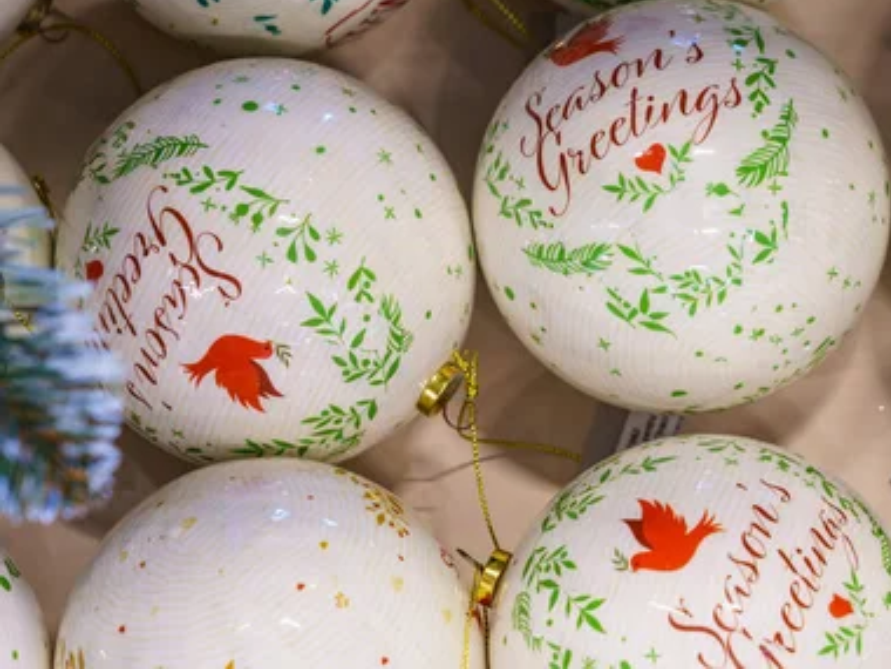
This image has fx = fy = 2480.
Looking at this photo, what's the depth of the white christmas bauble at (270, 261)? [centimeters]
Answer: I'd estimate 44.9 cm.
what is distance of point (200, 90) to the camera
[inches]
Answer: About 18.4 in from the camera.
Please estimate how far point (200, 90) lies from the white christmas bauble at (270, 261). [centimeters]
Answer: Around 4.0 cm.
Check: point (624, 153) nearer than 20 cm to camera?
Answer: No.
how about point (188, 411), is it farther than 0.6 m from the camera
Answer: No.
